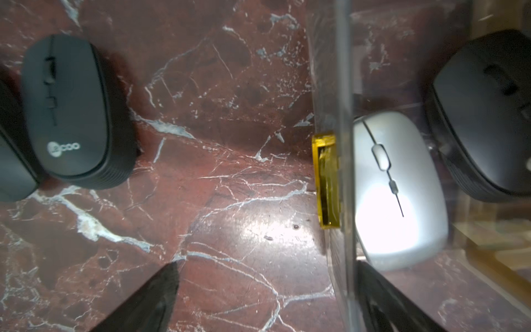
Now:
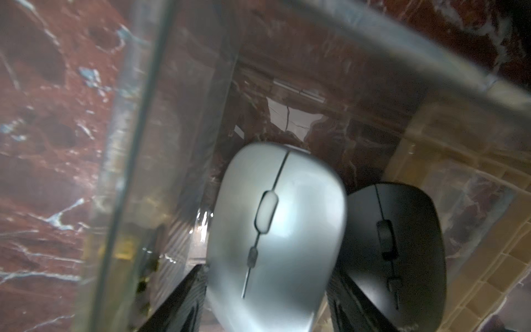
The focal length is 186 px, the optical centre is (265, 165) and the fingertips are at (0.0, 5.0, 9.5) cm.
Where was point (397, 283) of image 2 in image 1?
[529, 108]
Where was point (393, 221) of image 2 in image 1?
[497, 63]
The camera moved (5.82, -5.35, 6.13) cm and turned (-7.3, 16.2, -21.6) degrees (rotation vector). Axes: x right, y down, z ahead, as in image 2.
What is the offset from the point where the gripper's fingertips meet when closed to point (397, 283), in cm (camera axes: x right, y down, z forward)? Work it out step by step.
Same point in image 1: (529, 108)
Lens distortion: small, but non-square pixels can throw off triangulation
Depth: about 9.7 cm
Right of the camera: about 6.9 cm
Down from the camera: about 5.7 cm
From the fingertips = (right, down, depth) - fingertips = (6.9, 5.7, 9.7) - (0.0, 5.0, 9.5) = (6.9, 0.7, 0.2) cm
Is that point where the fingertips would close? no
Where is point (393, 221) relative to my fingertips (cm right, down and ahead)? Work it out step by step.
Same point in image 1: (497, 63)
Lens distortion: small, but non-square pixels can throw off triangulation
Depth: about 9.6 cm
Right of the camera: about 6.6 cm
Down from the camera: about 2.7 cm
From the fingertips = (right, down, depth) - fingertips = (6.6, 2.7, 9.6) - (0.0, 5.0, 9.5) = (6.6, -2.3, 0.1) cm
Is that point where the fingertips would close? no
